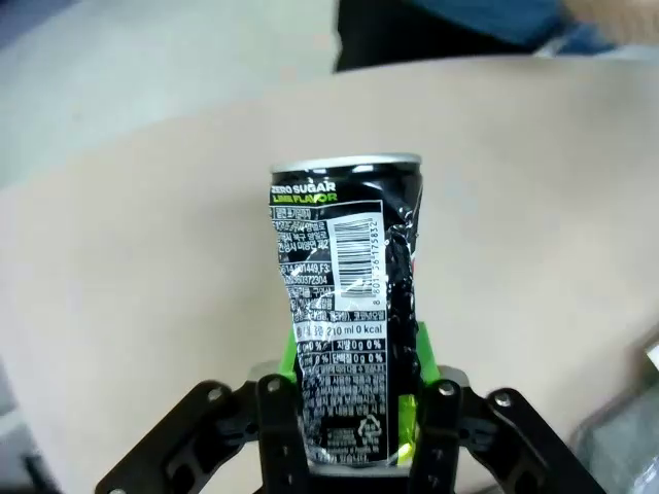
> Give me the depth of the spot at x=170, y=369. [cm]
It's roughly 25.1cm from the lens.
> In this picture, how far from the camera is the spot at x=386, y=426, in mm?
The spot at x=386, y=426 sits about 115mm away.
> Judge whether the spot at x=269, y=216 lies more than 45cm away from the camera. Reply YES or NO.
NO
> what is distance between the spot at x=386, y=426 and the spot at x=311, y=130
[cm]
Best guess: 20.0cm.
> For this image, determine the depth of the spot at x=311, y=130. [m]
0.251m.
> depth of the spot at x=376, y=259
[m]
Around 0.110m.
